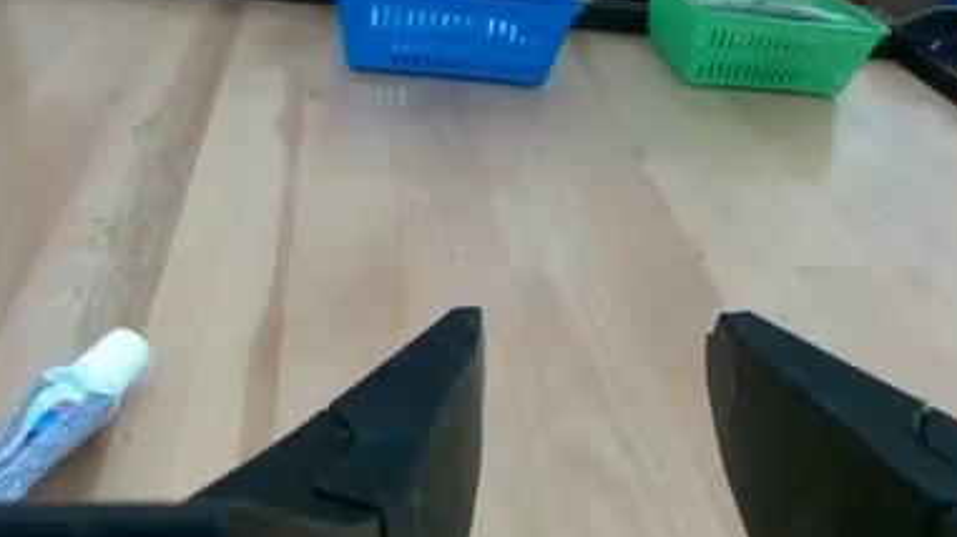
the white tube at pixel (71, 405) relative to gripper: 0.14m to the left, then 0.08m down, then 0.10m forward
